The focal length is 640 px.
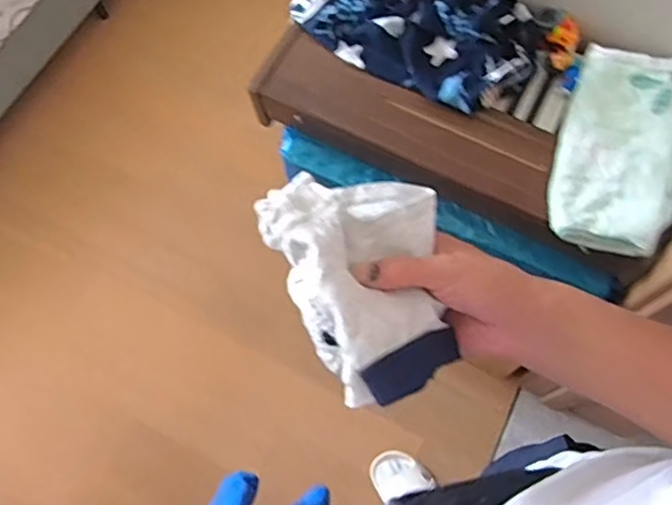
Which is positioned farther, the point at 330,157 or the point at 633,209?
the point at 330,157

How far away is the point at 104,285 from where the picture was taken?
65.01 inches

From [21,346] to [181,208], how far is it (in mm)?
487

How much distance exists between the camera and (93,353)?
1.60m

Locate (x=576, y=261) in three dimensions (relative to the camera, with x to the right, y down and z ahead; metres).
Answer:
(0.299, 0.012, 0.767)

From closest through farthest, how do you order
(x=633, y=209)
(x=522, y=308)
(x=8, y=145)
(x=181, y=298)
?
1. (x=522, y=308)
2. (x=633, y=209)
3. (x=181, y=298)
4. (x=8, y=145)

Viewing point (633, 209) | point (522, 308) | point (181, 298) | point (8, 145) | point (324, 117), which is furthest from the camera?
point (8, 145)

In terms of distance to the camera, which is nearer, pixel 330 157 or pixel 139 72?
pixel 330 157

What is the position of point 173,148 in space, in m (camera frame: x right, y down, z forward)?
(-0.429, -0.279, 1.729)

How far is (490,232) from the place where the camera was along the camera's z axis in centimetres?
80.5

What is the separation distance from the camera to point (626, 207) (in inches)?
27.86

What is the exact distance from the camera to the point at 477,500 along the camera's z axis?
49.1 cm

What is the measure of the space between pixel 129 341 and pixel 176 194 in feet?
1.26

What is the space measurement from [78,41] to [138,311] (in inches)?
31.76

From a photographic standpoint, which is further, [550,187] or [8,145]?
[8,145]

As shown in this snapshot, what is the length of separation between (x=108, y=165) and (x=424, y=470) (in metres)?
1.11

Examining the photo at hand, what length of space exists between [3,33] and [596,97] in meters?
1.37

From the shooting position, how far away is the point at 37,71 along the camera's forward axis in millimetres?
1725

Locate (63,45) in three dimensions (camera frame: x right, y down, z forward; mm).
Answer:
(-749, -577, 1807)

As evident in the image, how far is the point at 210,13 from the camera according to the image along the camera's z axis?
69.95 inches

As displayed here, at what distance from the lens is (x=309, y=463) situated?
56.22 inches

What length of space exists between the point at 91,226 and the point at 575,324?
59.33 inches

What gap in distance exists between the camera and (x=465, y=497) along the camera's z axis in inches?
19.59
